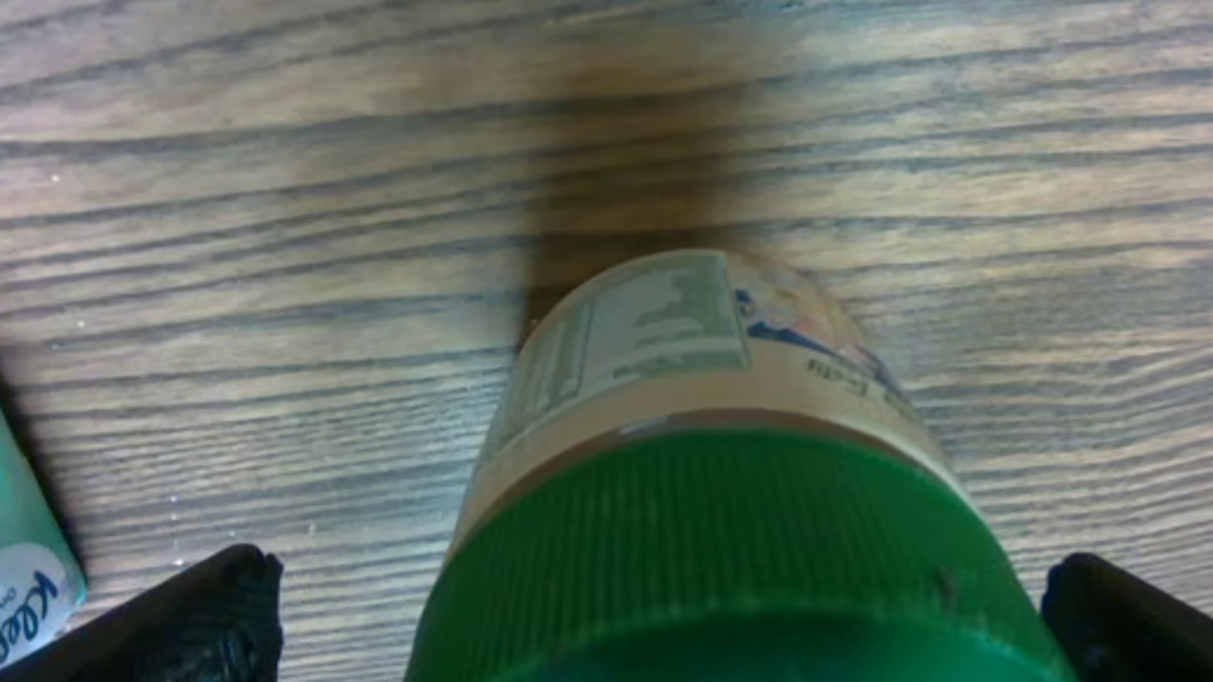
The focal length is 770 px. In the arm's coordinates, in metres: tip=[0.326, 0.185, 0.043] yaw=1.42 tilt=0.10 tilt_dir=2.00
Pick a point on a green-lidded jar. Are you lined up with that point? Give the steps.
Green-lidded jar: pixel (727, 572)
Spot straight below the gripper: (661, 402)
Gap right in the image ≈ 0.001 m
Gap up in the image ≈ 0.029 m (as if seen from straight overhead; perspective puts the point's pixel below the landing spot)
Image right, in the arm's axes = (cos(yaw), sin(yaw)) = (cos(1.42), sin(1.42)) = (0.150, 0.989)
Image up, in the arm's axes = (-sin(yaw), cos(yaw)) = (-0.989, 0.150)
Move = gap right × image right + gap up × image up = 0.001 × (0.150, 0.989) + 0.029 × (-0.989, 0.150) = (-0.029, 0.005) m
Target = tip + move = (0.326, 0.185) + (-0.029, 0.005) = (0.297, 0.190) m
Length of the move = √((-0.029)² + 0.005²) = 0.029 m
Lined up (within 0.02 m)? 0.029 ≥ 0.02, so no
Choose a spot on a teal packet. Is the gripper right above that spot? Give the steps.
Teal packet: pixel (12, 586)
Spot straight below the gripper: (661, 402)
Gap right in the image ≈ -0.111 m
Gap up in the image ≈ -0.023 m
Image right, in the arm's axes = (cos(yaw), sin(yaw)) = (cos(1.42), sin(1.42)) = (0.150, 0.989)
Image up, in the arm's axes = (-sin(yaw), cos(yaw)) = (-0.989, 0.150)
Move = gap right × image right + gap up × image up = -0.111 × (0.150, 0.989) + (-0.023) × (-0.989, 0.150) = (0.006, -0.113) m
Target = tip + move = (0.326, 0.185) + (0.006, -0.113) = (0.332, 0.072) m
Length of the move = √(0.006² + (-0.113)²) = 0.113 m
Lined up (within 0.02 m)? 0.113 ≥ 0.02, so no
